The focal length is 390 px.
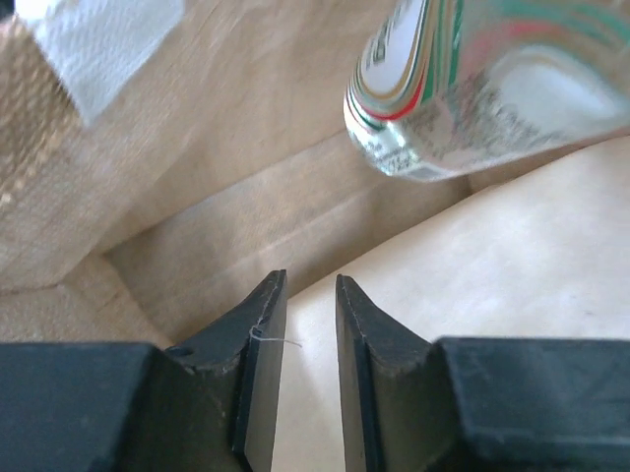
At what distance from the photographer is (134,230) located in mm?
291

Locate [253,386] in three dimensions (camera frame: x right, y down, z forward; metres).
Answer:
(-0.012, 0.028, 0.073)

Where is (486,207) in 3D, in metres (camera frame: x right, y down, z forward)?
(0.109, -0.019, 0.244)

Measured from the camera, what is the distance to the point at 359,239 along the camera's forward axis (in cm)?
33.6

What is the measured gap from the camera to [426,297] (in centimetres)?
23.6

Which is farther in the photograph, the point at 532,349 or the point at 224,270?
the point at 224,270

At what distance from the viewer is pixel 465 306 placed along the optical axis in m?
0.227

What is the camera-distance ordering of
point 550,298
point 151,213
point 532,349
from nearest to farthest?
point 532,349
point 550,298
point 151,213

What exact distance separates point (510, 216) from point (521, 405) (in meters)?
0.229

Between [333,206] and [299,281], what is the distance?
7.1cm

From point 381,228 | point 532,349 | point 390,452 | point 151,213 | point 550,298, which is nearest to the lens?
point 532,349

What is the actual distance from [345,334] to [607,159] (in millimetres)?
217

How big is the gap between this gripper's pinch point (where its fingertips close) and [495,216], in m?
0.147

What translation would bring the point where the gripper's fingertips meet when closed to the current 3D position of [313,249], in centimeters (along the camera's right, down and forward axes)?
(0.1, -0.7, 17.5)

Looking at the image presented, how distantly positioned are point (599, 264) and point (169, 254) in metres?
0.282

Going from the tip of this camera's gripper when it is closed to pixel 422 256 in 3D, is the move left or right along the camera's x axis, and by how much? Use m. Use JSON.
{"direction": "right", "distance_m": 0.071}

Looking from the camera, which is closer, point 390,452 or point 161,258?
point 390,452

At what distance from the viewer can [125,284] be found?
0.284 metres

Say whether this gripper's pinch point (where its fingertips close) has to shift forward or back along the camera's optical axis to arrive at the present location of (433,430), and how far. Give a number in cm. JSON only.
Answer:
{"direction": "back", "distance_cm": 10.7}

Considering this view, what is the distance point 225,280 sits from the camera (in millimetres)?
304

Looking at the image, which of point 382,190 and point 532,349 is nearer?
point 532,349

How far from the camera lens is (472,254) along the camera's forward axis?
23.4 centimetres

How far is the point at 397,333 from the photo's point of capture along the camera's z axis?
0.284 ft

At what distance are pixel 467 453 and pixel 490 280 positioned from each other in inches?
8.41

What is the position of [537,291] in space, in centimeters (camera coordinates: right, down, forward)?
(12.6, 3.0, 21.6)

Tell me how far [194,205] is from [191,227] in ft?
0.061

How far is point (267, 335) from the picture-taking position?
0.092 m
